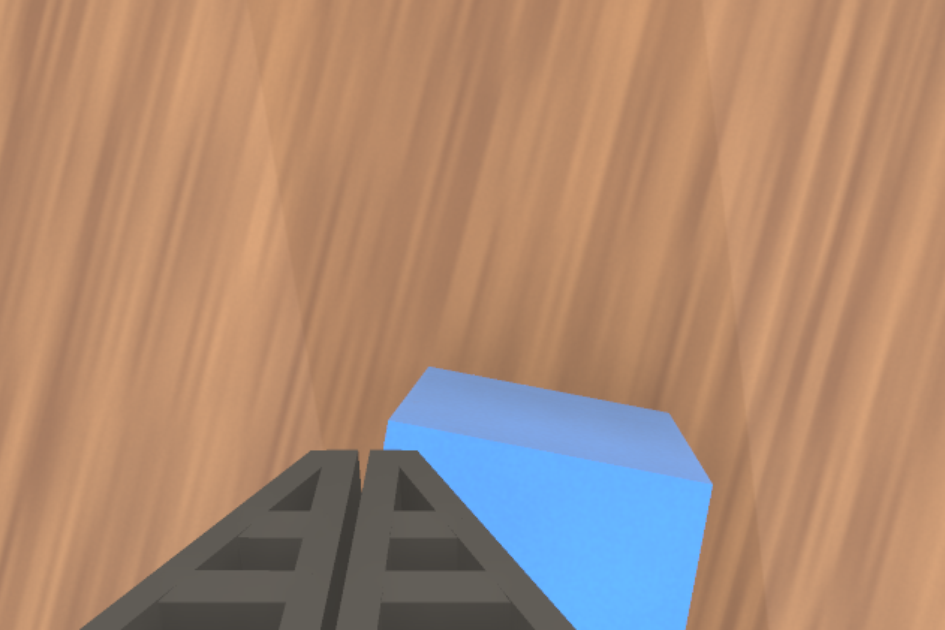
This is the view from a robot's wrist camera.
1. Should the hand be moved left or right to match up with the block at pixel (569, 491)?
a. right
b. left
a.
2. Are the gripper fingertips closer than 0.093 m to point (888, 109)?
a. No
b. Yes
a.
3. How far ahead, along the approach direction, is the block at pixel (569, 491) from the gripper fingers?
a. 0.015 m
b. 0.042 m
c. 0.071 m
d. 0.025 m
d.
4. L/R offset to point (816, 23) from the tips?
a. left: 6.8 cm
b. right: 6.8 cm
b.
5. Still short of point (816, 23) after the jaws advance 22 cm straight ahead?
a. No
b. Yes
a.
